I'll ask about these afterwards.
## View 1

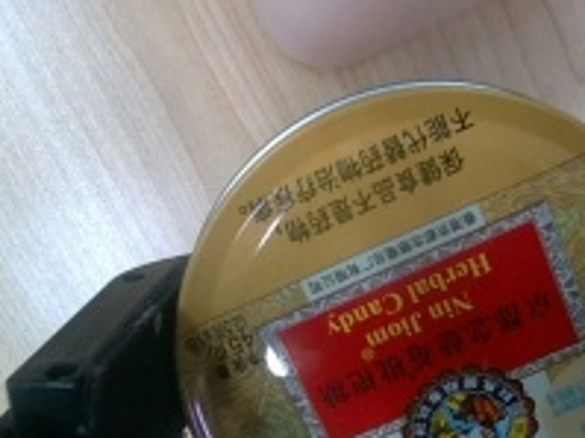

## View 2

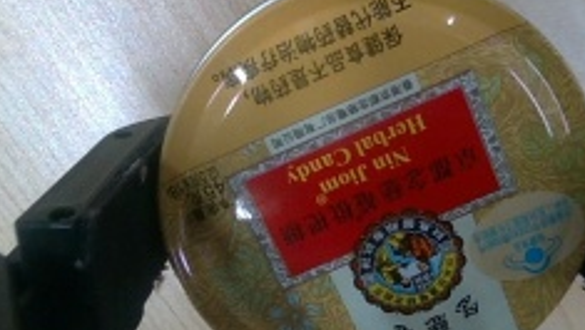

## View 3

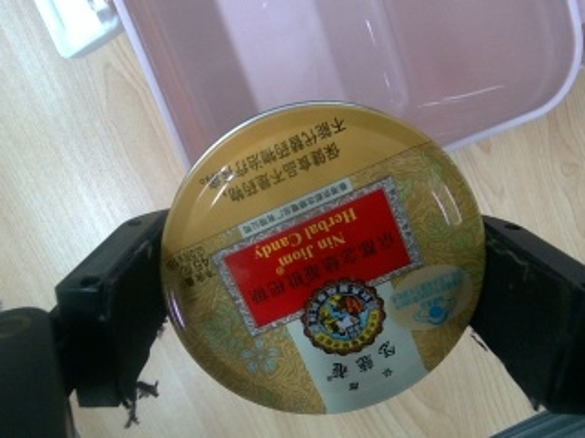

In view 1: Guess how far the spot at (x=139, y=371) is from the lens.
roughly 80 mm
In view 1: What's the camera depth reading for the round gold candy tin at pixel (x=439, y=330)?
roughly 79 mm
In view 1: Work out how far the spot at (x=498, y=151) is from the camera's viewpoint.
roughly 77 mm
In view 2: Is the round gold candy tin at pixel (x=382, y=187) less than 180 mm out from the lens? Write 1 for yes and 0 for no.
1
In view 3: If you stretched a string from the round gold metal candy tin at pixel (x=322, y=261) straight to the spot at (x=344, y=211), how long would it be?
roughly 11 mm
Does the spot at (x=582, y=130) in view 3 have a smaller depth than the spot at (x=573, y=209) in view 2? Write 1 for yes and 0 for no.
0
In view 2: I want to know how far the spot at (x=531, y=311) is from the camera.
roughly 88 mm
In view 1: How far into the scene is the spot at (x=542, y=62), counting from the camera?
roughly 229 mm
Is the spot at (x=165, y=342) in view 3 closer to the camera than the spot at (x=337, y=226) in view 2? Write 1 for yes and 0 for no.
0
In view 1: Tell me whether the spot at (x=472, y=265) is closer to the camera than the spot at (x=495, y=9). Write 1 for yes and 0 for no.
1
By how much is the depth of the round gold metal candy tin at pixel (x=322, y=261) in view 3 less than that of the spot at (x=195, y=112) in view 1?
147 mm
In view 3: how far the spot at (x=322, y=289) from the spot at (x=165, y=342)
roughly 224 mm
